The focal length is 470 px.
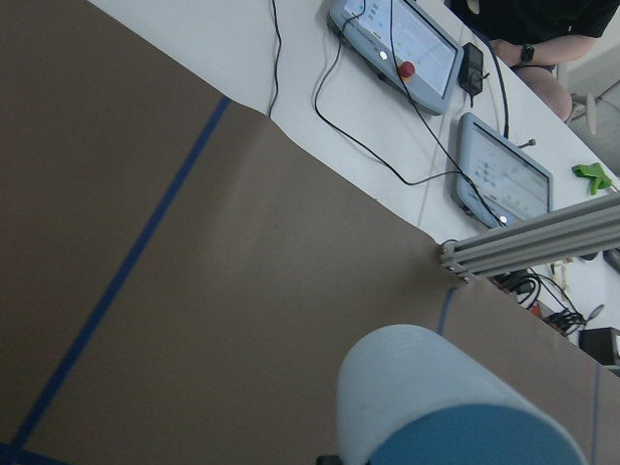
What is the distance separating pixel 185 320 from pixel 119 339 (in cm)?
6.0

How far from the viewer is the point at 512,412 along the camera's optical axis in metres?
0.184

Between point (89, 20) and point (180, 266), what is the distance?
10.38 inches

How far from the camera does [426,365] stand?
178 millimetres

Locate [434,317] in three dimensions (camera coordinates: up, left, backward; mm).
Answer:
(-114, -168, -626)

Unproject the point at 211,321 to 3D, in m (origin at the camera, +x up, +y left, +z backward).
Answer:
(-0.086, 0.096, -0.451)

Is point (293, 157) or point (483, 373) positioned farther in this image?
point (293, 157)

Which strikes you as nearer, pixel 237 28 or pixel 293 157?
pixel 293 157

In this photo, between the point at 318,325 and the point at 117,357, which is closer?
the point at 117,357

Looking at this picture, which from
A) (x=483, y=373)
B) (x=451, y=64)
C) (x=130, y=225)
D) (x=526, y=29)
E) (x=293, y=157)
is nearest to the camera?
(x=483, y=373)

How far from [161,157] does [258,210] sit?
0.379ft

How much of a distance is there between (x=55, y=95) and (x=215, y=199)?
17.4cm

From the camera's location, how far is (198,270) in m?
0.458

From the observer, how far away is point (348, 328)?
21.32 inches

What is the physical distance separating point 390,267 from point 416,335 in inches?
15.78

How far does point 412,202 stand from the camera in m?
0.823

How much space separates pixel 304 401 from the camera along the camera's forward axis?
0.484 meters

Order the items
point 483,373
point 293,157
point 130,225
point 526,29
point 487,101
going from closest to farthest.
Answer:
point 483,373 < point 130,225 < point 293,157 < point 487,101 < point 526,29

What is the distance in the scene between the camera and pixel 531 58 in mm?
1481

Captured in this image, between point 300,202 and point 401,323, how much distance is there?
0.200m

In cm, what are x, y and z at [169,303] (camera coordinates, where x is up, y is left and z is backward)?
(-6.6, 13.1, -43.3)

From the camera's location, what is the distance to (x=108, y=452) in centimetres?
37.3

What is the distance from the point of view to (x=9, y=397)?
34.6 centimetres
